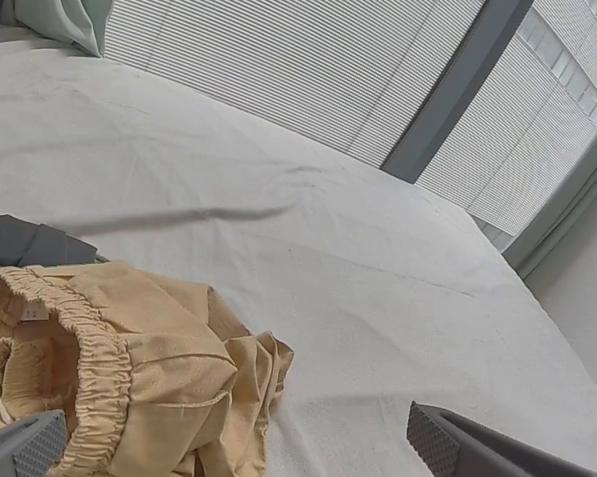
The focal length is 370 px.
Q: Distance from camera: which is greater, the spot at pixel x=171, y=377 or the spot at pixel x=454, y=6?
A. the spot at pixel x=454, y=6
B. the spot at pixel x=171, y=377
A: A
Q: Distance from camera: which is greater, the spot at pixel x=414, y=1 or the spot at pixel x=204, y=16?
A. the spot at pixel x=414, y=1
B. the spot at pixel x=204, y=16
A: A
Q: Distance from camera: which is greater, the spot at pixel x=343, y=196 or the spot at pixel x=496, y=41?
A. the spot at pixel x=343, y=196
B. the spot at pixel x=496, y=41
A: B
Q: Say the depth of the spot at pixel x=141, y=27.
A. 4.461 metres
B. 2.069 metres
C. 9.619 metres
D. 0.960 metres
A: D
